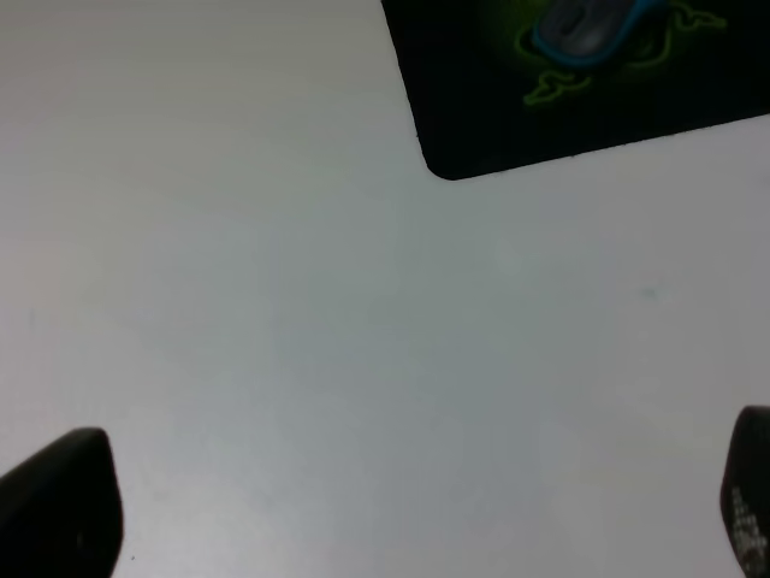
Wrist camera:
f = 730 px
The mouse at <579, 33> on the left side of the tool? No
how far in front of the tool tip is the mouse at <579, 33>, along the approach ~40.2 centimetres
